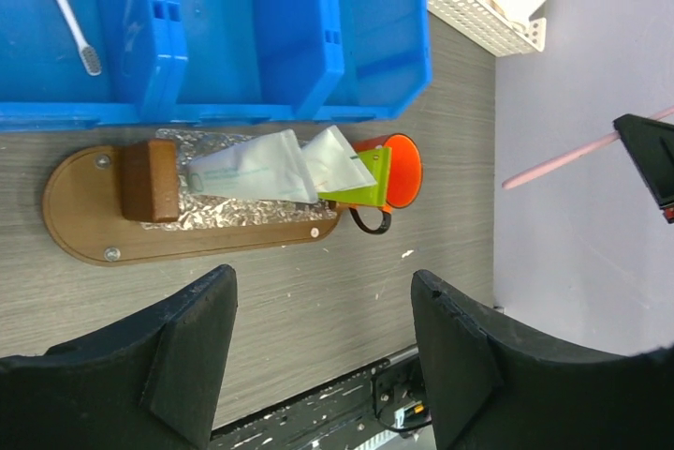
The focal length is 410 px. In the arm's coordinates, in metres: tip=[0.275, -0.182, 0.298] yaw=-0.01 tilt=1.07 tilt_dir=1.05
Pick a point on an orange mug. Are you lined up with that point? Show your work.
Orange mug: pixel (404, 180)
Spot straight below the gripper: (123, 249)
Offset right in the image ~ 0.317 m
Offset up in the image ~ 0.079 m
Image right, in the arm's axes = (cos(yaw), sin(yaw)) = (cos(-0.01), sin(-0.01)) = (1.000, -0.010)
Image up, in the arm's axes = (-sin(yaw), cos(yaw)) = (0.010, 1.000)
Move = offset right * image right + offset up * image up = 0.317 * (1.000, -0.010) + 0.079 * (0.010, 1.000) = (0.318, 0.076) m
Goal = tip + move = (0.275, -0.182) + (0.318, 0.076) = (0.593, -0.106) m
Distance to move = sqrt(0.318**2 + 0.076**2) = 0.327 m
Lined up (within 0.02 m)? 0.327 >= 0.02, so no
